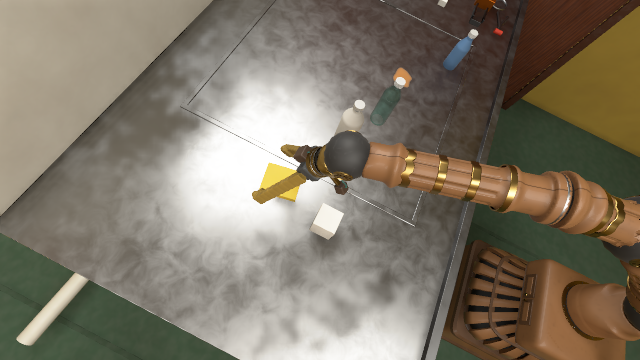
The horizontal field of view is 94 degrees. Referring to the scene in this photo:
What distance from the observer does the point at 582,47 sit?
5.971 ft

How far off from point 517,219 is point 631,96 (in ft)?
3.97

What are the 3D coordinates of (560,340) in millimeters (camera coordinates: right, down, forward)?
(878, 586, 1086)

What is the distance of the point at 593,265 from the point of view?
2.04m

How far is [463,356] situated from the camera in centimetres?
168.6

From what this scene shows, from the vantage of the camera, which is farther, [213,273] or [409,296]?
[409,296]

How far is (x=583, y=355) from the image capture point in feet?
3.54

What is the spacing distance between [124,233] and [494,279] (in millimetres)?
1520

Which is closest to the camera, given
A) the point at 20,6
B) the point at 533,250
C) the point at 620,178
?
the point at 20,6

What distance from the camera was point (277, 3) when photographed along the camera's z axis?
1.27m

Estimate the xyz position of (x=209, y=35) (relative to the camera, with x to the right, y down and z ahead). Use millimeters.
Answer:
(-428, -560, 1154)

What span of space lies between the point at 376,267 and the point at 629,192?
263.9cm

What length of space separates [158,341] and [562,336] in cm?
175.1

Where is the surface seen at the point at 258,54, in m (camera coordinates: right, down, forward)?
(-0.240, -0.489, 1.159)

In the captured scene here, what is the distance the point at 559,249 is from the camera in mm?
2037

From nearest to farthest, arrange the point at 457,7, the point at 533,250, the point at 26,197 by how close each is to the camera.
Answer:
the point at 26,197
the point at 457,7
the point at 533,250

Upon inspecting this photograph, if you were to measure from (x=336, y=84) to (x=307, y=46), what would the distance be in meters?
0.21

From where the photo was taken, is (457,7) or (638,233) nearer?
(638,233)

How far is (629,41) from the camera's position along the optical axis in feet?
6.10

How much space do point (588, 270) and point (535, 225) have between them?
43.6cm

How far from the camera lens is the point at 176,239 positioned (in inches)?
34.16

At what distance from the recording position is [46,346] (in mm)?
1401

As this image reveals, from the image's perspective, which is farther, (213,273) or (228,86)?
(228,86)
